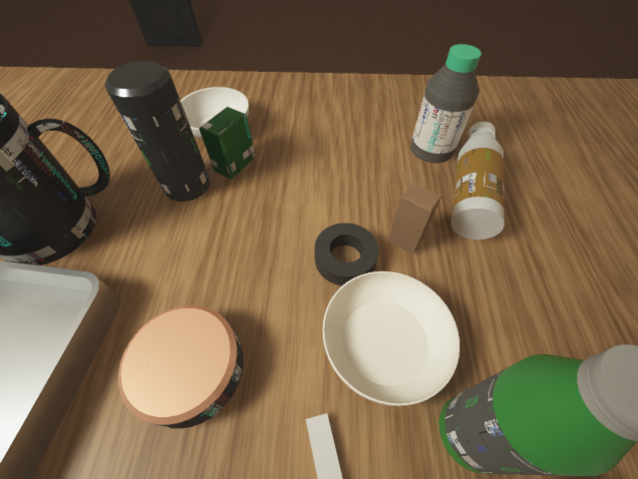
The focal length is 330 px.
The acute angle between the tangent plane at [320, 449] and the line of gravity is 90°.
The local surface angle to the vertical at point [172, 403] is 90°.
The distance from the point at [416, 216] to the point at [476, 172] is 10 centimetres.
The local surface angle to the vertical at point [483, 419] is 0°.
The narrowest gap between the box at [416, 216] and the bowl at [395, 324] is 4 centimetres.
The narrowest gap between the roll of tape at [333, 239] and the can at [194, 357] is 9 centimetres.
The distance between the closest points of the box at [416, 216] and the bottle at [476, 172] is 3 centimetres.
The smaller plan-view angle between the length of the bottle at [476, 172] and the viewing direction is 18°.
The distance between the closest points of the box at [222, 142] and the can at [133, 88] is 1 centimetre.
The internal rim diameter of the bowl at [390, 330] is 10 centimetres.
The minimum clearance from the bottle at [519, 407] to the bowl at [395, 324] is 1 centimetre.
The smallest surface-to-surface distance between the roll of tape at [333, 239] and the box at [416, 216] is 2 centimetres.
